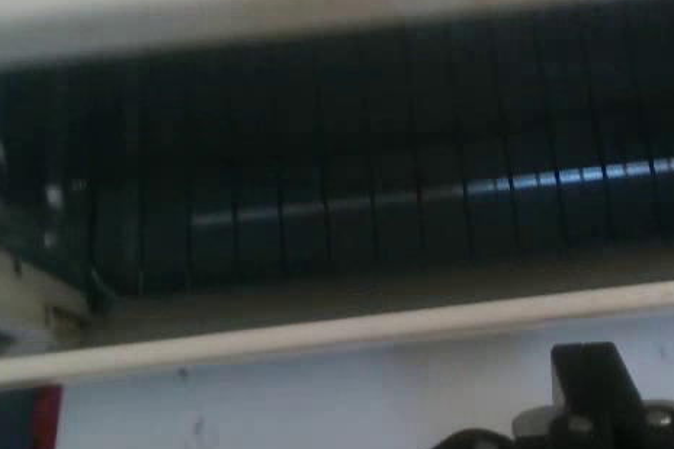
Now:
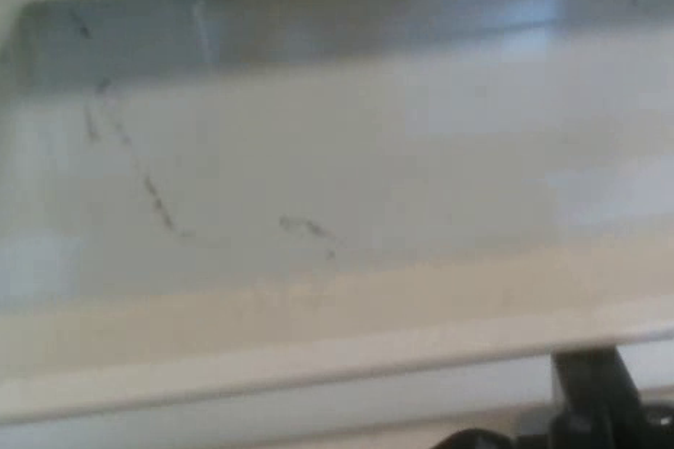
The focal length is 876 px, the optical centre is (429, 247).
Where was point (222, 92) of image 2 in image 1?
[303, 444]
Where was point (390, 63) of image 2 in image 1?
[446, 418]
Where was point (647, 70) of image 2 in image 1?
hidden
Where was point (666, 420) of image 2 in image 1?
on the gripper
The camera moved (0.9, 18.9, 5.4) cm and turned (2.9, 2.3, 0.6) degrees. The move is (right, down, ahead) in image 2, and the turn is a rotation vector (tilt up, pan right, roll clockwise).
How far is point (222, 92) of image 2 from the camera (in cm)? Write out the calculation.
Match in image 1: (303, 444)
Lens distortion: small
With the camera's turn undone = (303, 444) rotated by (-2.9, -2.3, -0.6) degrees = (267, 494)
Disparity in y = 494 − 92 = 402 px
Pixels from centre = 494 − 247 = 247 px
Depth = (focal length × move down − pixels from centre × move ahead) / disparity = (876 × 18.9 − 247 × 5.4) / 402 = (16556.4 − 1333.8) / 402 = 15222.6 / 402 = 37.9 cm
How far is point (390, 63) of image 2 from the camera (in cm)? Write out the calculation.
Match in image 1: (446, 418)
Lens distortion: small
With the camera's turn undone = (446, 418) rotated by (-2.9, -2.3, -0.6) degrees = (413, 465)
Disparity in y = 465 − 63 = 402 px
Pixels from centre = 465 − 247 = 218 px
Depth = (focal length × move down − pixels from centre × move ahead) / disparity = (876 × 18.9 − 218 × 5.4) / 402 = (16556.4 − 1177.2) / 402 = 15379.2 / 402 = 38.3 cm
